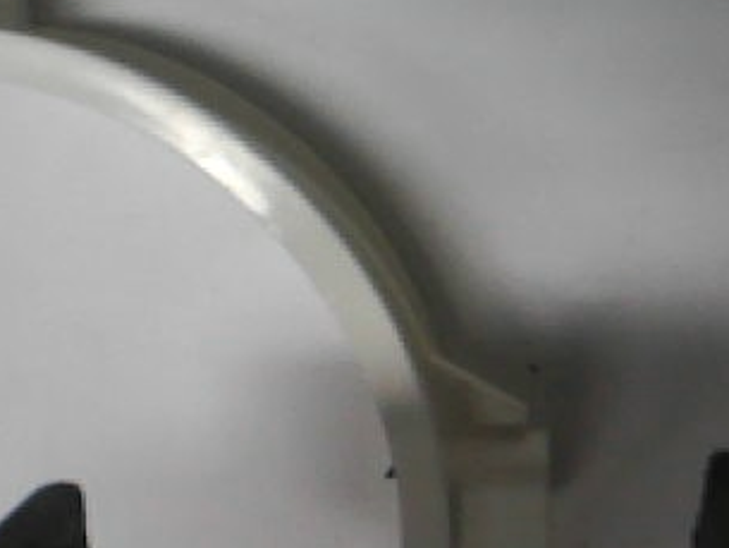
### From where this photo was taken, how far away is the spot at pixel column 472, row 139?
14.9 cm

### Tell me the distance between the camera and the spot at pixel column 264, row 137.
14.0 cm

### Camera distance of the spot at pixel column 548, row 180?
14.9 cm

### How much distance separates the camera from the spot at pixel column 242, row 111?
14.6 cm

### What's the distance from my viewpoint to the spot at pixel column 653, row 391?
15.2 cm

### Let me know the depth of the spot at pixel column 173, row 391.
16.2 cm

